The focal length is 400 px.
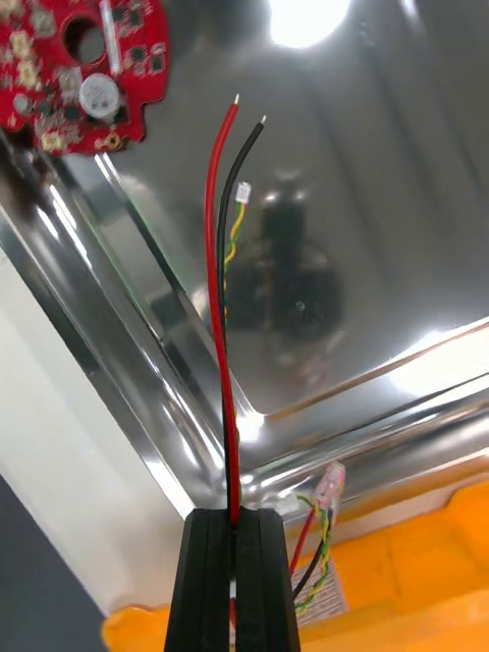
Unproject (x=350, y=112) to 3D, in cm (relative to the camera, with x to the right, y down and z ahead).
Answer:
(5.2, -9.6, 17.9)

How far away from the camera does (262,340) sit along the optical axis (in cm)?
21.3

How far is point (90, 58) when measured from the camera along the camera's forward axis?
0.182 m

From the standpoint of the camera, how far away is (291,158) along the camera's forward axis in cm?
18.7

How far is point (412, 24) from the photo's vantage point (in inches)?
6.59

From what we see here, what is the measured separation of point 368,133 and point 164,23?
103 mm

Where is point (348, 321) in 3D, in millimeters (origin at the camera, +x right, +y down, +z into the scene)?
(58, -2, 205)

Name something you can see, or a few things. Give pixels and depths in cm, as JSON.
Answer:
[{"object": "orange bin wall", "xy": [428, 591], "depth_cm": 18.0}, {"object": "board", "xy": [88, 71], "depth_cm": 18.0}]

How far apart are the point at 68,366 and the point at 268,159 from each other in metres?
0.157

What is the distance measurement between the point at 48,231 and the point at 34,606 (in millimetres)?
274

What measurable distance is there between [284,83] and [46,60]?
0.350ft

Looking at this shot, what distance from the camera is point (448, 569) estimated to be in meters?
0.185

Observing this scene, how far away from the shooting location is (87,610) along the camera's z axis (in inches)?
11.21

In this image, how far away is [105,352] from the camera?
0.689 feet

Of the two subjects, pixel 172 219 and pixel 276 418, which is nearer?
pixel 172 219

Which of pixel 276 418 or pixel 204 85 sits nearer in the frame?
pixel 204 85

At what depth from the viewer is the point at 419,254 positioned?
7.57 inches

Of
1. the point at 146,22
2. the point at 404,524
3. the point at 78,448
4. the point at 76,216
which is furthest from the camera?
the point at 78,448
